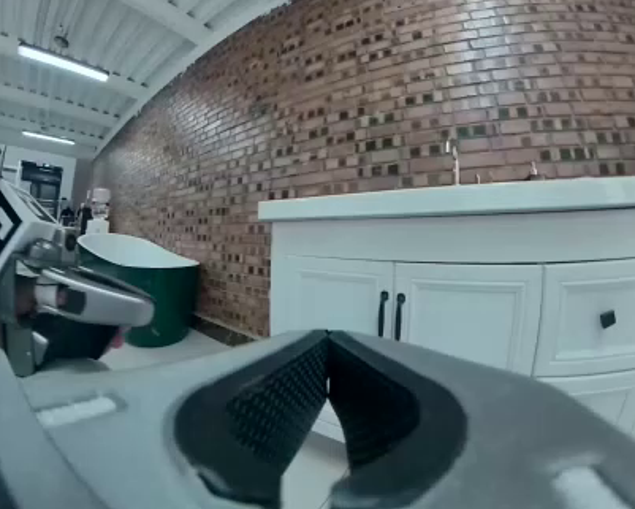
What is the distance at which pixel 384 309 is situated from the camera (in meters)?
0.498

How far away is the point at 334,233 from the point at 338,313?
18.7 centimetres

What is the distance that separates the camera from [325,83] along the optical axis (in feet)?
3.483

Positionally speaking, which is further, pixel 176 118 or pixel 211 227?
pixel 176 118

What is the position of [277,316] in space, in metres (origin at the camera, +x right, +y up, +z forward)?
(-0.110, -0.173, 0.671)

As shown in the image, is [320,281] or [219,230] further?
[219,230]

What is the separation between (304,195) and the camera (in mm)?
1152

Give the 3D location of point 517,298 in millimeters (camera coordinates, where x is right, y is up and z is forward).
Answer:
(364, -97, 367)

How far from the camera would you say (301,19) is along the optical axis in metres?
1.122

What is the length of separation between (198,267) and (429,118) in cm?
165.2

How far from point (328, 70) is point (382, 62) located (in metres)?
0.307

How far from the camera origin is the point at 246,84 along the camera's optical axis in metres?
1.368

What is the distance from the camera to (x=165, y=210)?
1.887m

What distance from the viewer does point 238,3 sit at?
1485mm

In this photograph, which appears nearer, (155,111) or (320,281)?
(320,281)

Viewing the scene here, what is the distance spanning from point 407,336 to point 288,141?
1.109m

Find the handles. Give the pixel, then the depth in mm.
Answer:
[398, 317], 484 mm

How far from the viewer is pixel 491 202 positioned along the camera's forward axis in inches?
13.86
